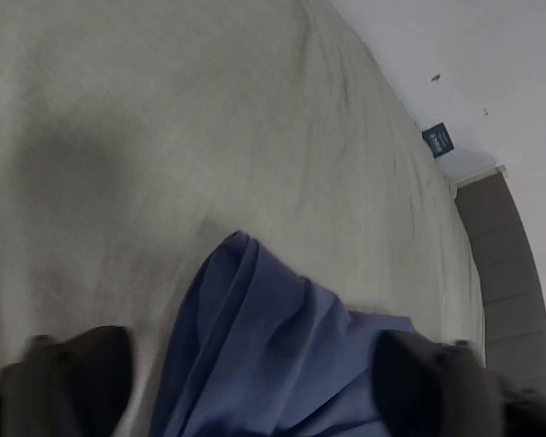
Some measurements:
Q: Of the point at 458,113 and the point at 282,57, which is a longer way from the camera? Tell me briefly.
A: Looks like the point at 458,113.
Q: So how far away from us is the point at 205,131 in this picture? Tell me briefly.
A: Looks like 17.6 cm.
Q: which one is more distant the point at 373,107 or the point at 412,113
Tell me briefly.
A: The point at 412,113, I'd say.
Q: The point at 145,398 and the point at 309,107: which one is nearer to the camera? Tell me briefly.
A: The point at 145,398 is closer.
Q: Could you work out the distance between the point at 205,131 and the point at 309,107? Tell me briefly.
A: Around 15.9 cm, point to point.
